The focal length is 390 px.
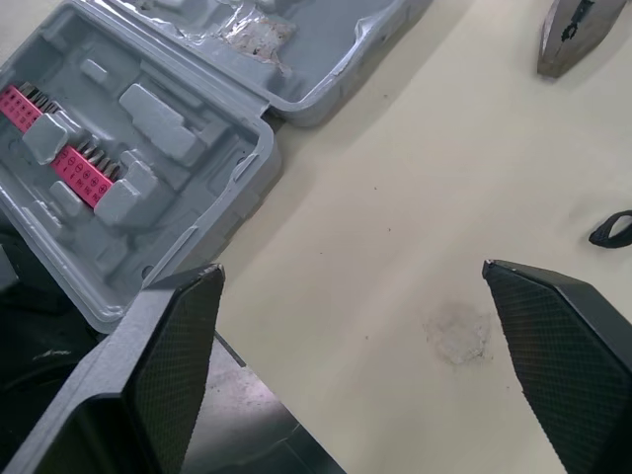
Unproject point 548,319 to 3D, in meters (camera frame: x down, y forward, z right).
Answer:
(0.016, 0.074, 0.044)

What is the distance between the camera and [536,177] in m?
0.159

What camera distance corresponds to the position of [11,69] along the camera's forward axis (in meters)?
0.242

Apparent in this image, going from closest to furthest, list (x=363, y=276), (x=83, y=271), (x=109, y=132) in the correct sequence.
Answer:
(x=363, y=276)
(x=83, y=271)
(x=109, y=132)

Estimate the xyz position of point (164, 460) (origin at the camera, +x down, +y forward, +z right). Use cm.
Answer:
(3.8, 6.5, -2.6)

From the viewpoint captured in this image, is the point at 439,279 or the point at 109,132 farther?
the point at 109,132

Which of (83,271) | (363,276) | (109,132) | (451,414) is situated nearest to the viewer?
(451,414)

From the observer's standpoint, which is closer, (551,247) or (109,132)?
(551,247)

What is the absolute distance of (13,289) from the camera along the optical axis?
9.56 inches

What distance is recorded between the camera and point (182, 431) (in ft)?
0.235

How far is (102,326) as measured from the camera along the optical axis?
0.540 feet

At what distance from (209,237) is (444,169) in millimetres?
107

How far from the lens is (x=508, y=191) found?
161mm

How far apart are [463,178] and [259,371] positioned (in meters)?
0.119

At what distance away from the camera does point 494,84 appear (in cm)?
17.8

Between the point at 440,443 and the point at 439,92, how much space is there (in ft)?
0.491

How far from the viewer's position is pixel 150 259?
0.181m

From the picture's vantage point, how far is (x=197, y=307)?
0.083 meters

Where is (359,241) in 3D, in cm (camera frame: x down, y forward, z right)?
(0.2, 17.0, 1.7)

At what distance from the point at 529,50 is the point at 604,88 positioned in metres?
0.036

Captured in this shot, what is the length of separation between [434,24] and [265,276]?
0.152 meters

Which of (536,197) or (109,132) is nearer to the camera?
(536,197)
